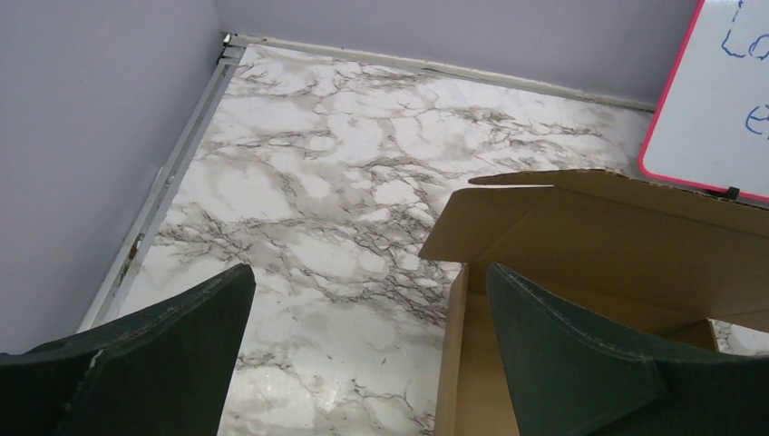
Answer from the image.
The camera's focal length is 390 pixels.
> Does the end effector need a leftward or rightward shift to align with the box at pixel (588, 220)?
Right, I think.
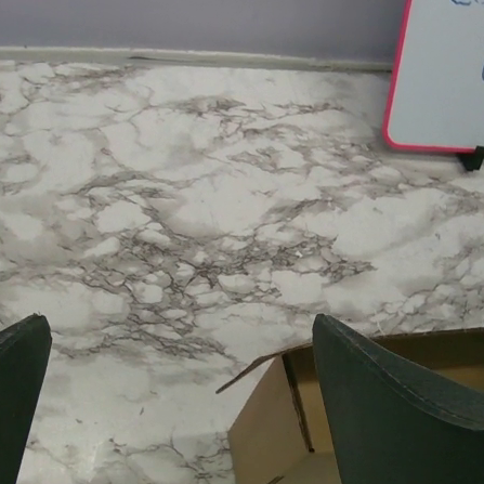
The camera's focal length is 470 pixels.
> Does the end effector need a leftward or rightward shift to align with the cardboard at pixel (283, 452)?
Right, I think.
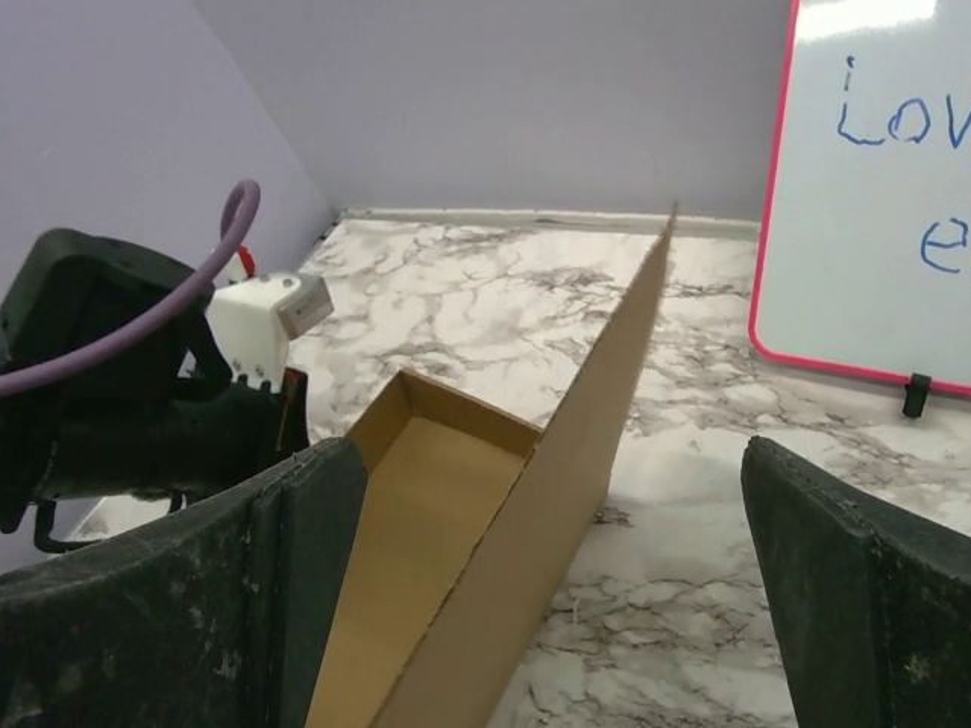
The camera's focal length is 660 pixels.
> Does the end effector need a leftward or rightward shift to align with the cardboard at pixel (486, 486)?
Left, I think.
